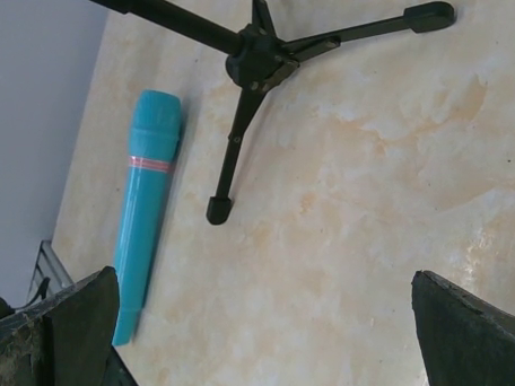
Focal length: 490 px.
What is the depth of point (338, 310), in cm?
26.2
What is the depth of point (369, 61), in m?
0.27
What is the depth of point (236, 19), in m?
0.41
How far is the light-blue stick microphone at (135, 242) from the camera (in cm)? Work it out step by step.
Actual size: about 23.3 cm
Opposite edges: (119, 344), (161, 92)
Apparent size = sqrt((161 - 119)^2 + (344 - 92)^2) = 255 px
Distance = focal length * actual size / apparent size = 490 * 23.3 / 255 = 44.8 cm
